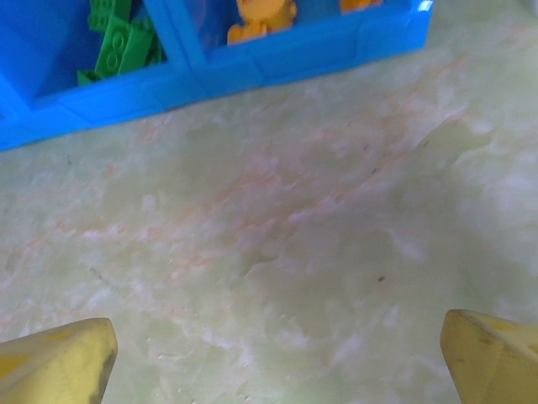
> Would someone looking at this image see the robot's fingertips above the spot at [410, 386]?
yes
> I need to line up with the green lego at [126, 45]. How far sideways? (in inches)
4.7 inches to the left
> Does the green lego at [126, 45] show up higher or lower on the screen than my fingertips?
higher
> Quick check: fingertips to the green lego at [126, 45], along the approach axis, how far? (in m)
approx. 0.220 meters
